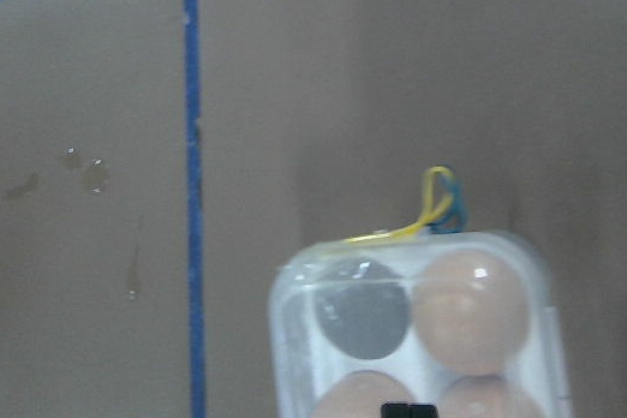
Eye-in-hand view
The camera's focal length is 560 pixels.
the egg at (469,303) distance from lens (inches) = 7
